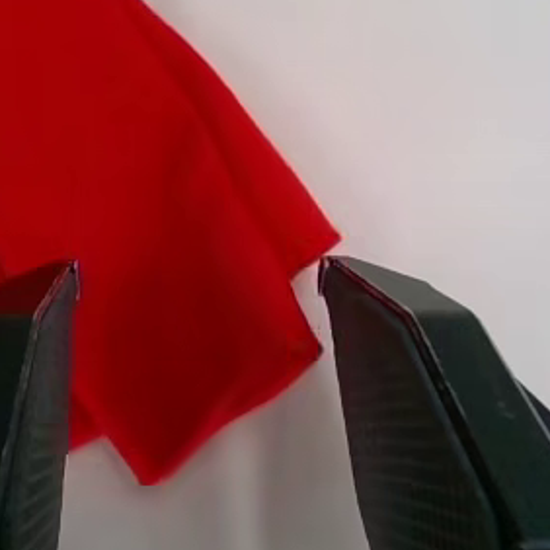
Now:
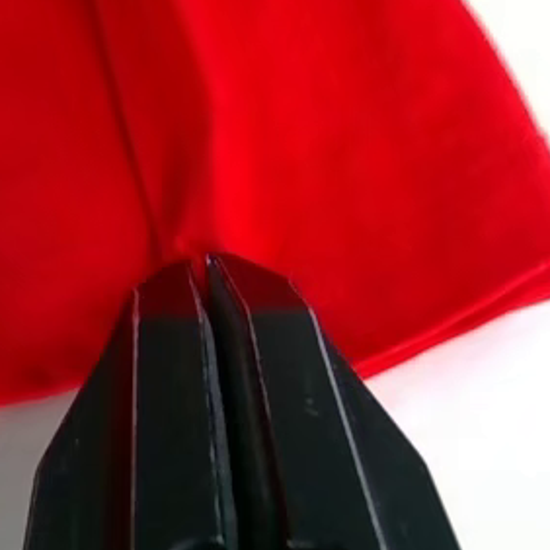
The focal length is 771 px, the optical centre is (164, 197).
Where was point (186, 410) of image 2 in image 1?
on the gripper
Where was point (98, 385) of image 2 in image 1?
on the gripper
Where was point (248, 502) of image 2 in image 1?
on the gripper
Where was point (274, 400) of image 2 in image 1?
on the gripper
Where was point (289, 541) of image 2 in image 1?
on the gripper
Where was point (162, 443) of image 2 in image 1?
on the gripper
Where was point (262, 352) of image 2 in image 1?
on the gripper
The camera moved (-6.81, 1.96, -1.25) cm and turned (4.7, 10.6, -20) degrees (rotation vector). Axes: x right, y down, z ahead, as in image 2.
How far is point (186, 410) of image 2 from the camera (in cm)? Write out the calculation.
Match in image 1: it moves with the camera, so can't triangulate
Depth by eye ≈ 6.4 cm
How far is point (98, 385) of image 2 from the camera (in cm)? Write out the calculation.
Match in image 1: it moves with the camera, so can't triangulate
Depth by eye ≈ 6.9 cm
